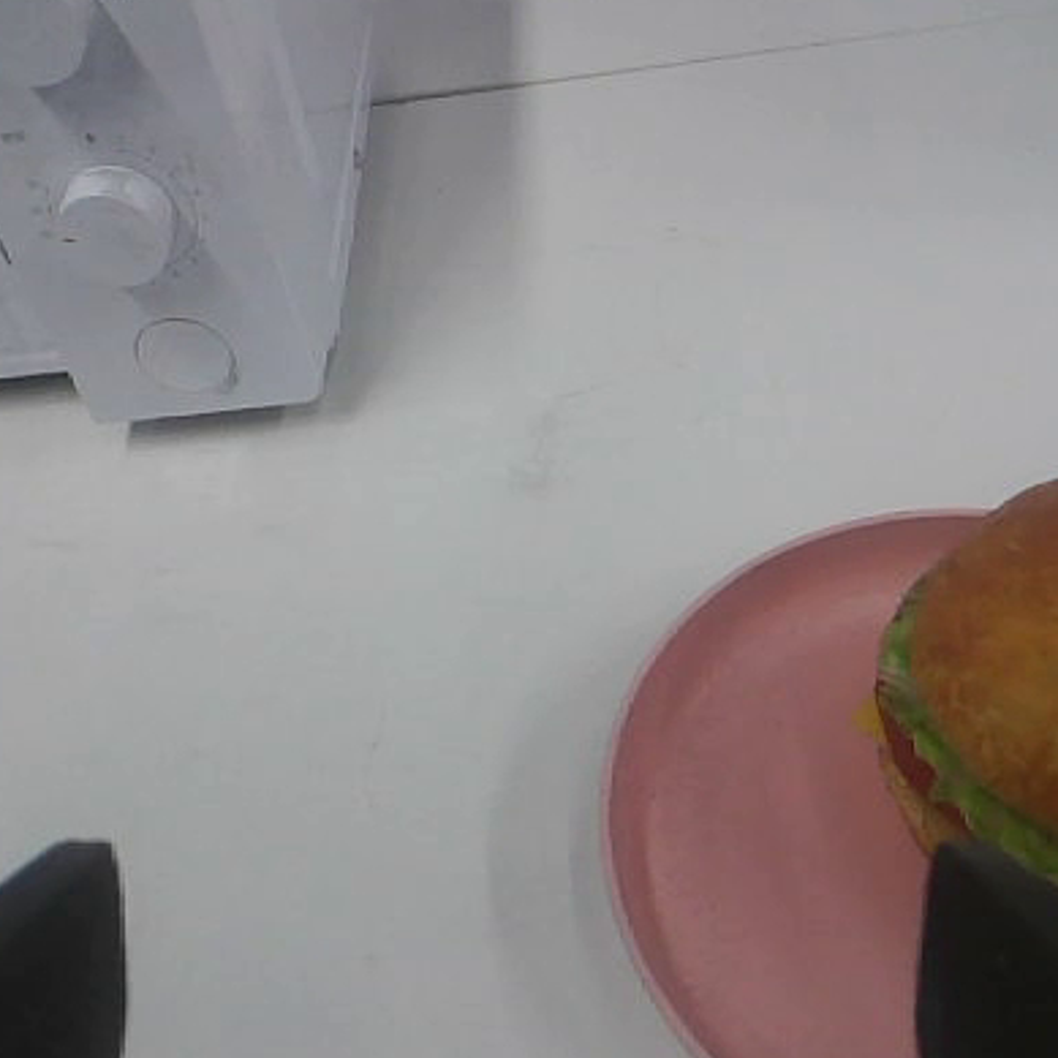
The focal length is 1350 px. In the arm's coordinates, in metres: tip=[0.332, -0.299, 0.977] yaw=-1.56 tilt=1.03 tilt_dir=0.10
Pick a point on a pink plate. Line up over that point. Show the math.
Pink plate: pixel (762, 852)
Going straight down, the gripper lands: below the image
Error right in the image ≈ 0.039 m
Error up in the image ≈ 0.127 m
Image right, in the arm's axes = (cos(yaw), sin(yaw)) = (cos(-1.56), sin(-1.56)) = (0.011, -1.000)
Image up, in the arm's axes = (-sin(yaw), cos(yaw)) = (1.000, 0.011)
Move = error right * image right + error up * image up = 0.039 * (0.011, -1.000) + 0.127 * (1.000, 0.011) = (0.127, -0.038) m
New position = tip + move = (0.332, -0.299) + (0.127, -0.038) = (0.459, -0.337) m
Distance to move = sqrt(0.127^2 + (-0.038)^2) = 0.133 m
Lined up before moving (within 0.02 m)? 0.133 >= 0.02, so no
